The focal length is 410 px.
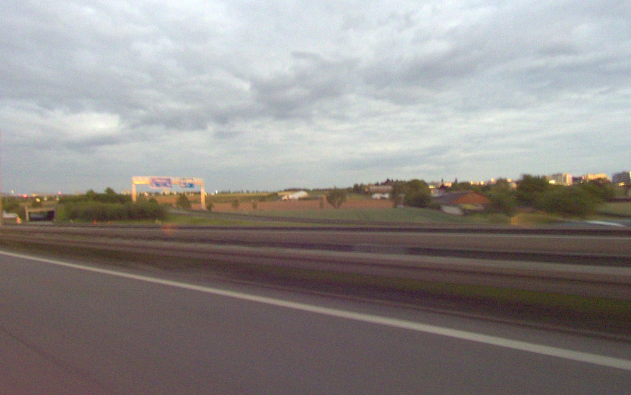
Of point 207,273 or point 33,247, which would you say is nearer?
point 207,273

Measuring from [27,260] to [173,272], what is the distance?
7.97 metres

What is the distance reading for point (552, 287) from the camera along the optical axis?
18.0ft

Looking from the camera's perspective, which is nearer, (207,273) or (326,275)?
(326,275)

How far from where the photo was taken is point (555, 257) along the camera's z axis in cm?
825

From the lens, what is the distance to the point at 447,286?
758 centimetres

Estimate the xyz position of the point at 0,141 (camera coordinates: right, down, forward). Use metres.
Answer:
(-24.87, -4.31, 31.74)

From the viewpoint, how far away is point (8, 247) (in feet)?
79.6

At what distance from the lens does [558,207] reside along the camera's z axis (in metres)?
81.2

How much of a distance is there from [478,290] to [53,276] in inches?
430

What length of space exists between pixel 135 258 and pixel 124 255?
103 centimetres

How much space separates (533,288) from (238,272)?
7.06 metres

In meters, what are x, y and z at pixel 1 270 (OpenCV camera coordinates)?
(-10.05, 2.27, 12.71)

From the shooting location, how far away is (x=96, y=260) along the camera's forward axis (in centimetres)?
1495

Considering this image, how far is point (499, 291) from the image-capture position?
684 centimetres

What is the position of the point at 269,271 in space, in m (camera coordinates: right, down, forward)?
(-1.11, 1.72, 9.78)

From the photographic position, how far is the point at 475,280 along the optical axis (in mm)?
6128

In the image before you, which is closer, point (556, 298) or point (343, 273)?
point (556, 298)

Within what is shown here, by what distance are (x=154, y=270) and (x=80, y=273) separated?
2.13 meters

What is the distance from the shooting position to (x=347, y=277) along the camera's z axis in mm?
9084

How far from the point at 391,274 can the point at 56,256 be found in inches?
622

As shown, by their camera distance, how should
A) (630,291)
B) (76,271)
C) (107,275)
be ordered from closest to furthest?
(630,291) < (107,275) < (76,271)

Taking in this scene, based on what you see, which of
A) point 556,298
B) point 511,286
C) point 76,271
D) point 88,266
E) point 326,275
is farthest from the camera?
point 88,266
